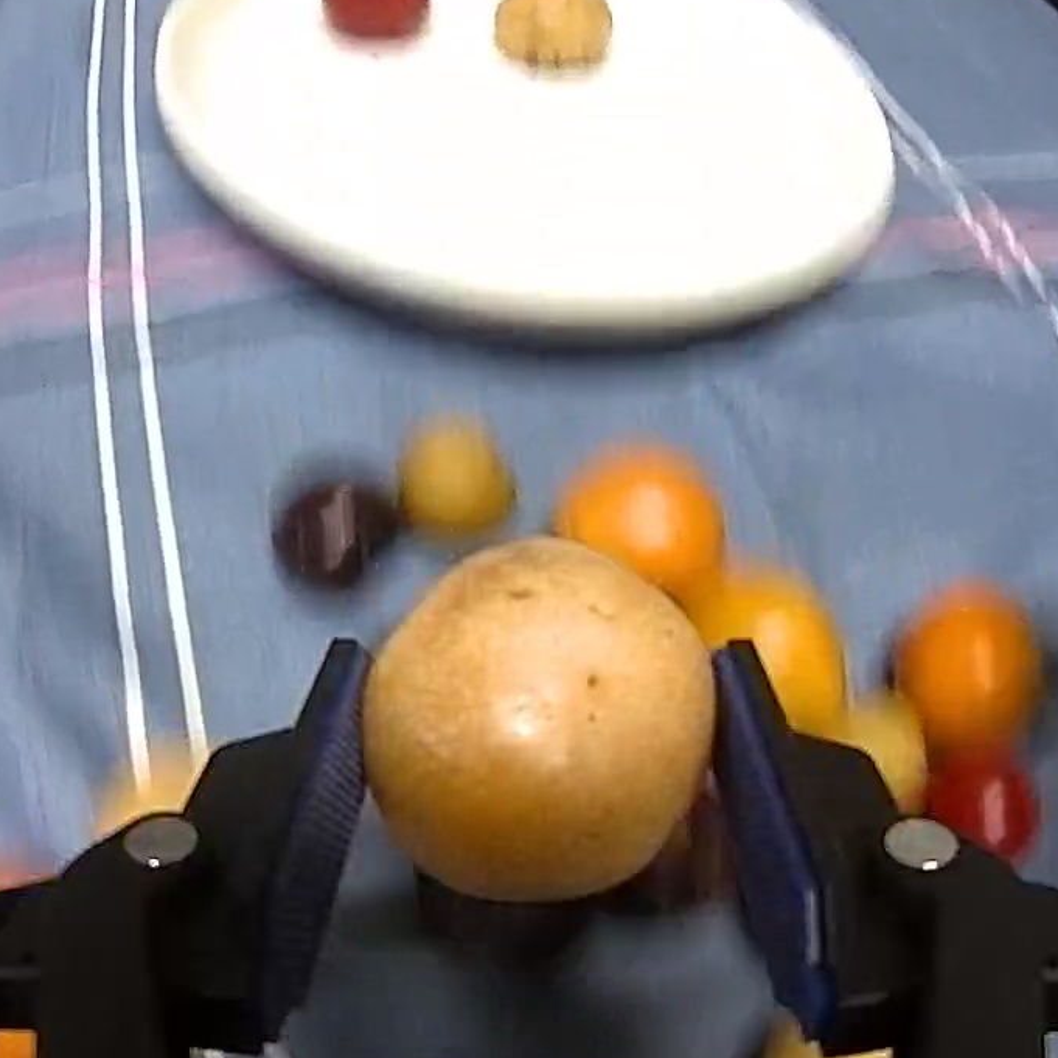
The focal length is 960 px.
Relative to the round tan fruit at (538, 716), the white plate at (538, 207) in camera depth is farther.
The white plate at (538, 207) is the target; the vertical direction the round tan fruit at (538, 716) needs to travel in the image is up.
